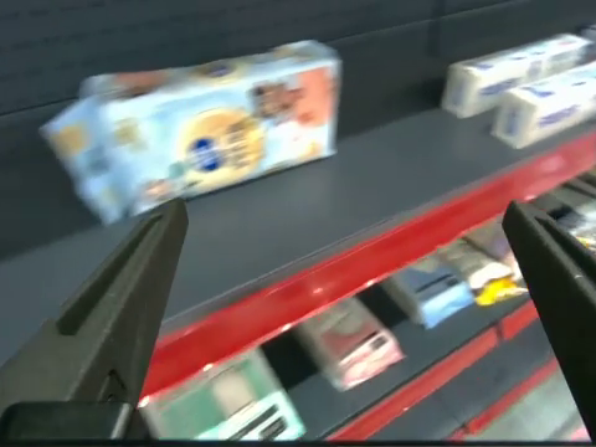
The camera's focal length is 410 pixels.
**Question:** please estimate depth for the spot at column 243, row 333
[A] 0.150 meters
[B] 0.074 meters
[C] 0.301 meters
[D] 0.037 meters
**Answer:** [C]

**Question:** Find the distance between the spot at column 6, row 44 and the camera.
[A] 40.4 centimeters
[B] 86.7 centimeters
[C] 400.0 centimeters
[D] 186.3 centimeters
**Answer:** [A]

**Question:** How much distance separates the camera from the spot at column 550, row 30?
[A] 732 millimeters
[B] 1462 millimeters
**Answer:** [A]

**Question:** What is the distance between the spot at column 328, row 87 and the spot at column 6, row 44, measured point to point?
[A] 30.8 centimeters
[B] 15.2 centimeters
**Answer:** [A]

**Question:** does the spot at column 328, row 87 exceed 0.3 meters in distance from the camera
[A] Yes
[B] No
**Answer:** [A]

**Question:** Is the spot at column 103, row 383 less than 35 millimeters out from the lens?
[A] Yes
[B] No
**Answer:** [B]

